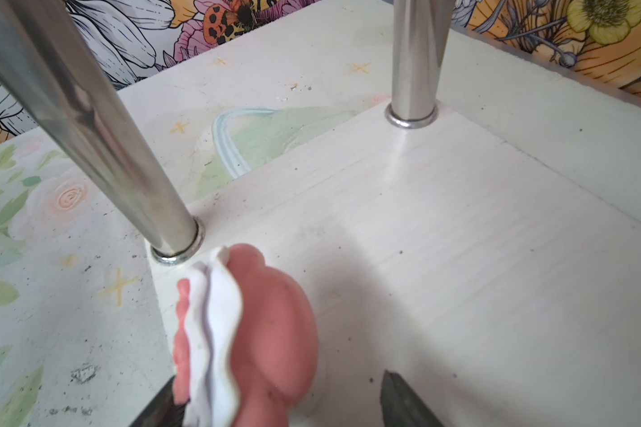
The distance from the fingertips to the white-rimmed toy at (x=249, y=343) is 3.4 centimeters.
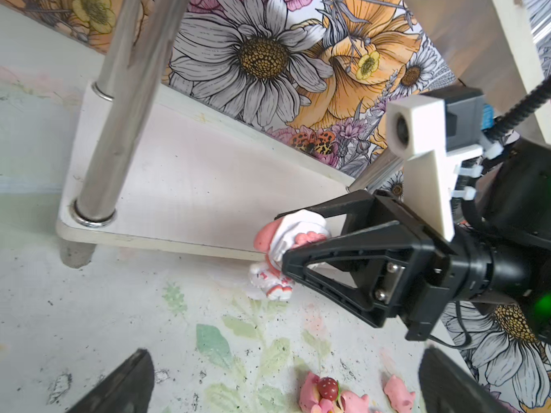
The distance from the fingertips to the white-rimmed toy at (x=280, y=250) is 8.7 centimeters.
